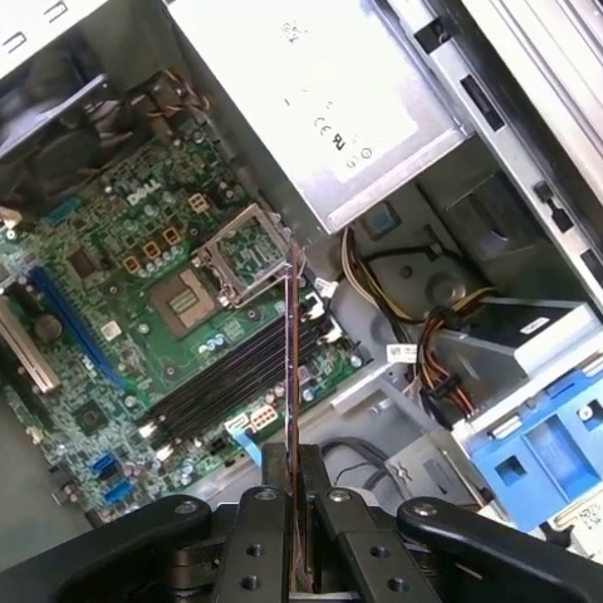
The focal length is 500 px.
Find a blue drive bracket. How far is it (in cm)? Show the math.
Location: (592, 421)
Edge pixels: (541, 395), (599, 481)
Apparent size = √((599 - 541)² + (481 - 395)²) = 104 px
True size ≈ 4.4 cm
Depth = focal length · true size / apparent size = 500 · 4.4 / 104 = 21.2 cm
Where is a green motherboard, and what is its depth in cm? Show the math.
Location: (123, 317)
Edge pixels: (15, 412), (287, 236)
Apparent size = √((287 - 15)² + (412 - 236)²) = 324 px
True size ≈ 24.7 cm
Depth = focal length · true size / apparent size = 500 · 24.7 / 324 = 38.1 cm
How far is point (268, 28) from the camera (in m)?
0.223
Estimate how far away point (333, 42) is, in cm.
22.2
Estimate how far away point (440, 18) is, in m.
0.211
